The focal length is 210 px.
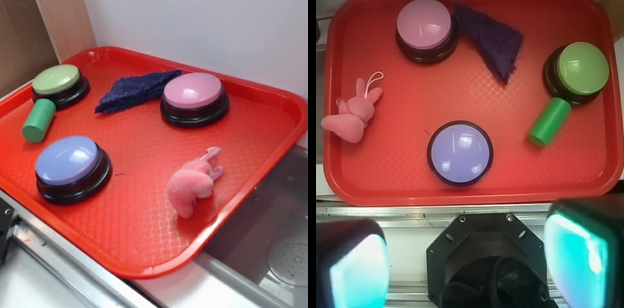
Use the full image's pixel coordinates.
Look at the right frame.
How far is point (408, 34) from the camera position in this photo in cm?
30.1

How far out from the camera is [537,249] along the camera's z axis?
11.27 inches

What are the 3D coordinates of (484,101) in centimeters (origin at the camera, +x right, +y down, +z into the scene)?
(2.2, -8.1, 32.7)

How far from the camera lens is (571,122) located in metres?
0.324

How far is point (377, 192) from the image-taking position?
1.034 ft

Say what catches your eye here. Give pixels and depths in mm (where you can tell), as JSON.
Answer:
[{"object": "lilac-blue button", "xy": [460, 152]}, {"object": "pink plush bunny", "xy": [352, 115]}, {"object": "red tray", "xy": [402, 186], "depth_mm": 318}, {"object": "green button", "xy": [581, 68], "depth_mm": 288}, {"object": "dark purple cloth", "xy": [491, 38], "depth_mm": 317}, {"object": "small green cylinder", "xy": [550, 121], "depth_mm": 296}]

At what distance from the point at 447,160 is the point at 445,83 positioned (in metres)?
0.125

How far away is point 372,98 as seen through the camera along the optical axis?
31.8cm

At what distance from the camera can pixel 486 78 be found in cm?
33.0

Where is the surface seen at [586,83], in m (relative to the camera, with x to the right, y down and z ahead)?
(0.163, -0.099, 0.288)

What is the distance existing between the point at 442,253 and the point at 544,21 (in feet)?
1.275

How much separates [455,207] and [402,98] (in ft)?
0.607

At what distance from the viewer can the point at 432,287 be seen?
0.282 meters

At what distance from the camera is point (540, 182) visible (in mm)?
317

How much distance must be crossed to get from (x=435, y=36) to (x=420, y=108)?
106mm
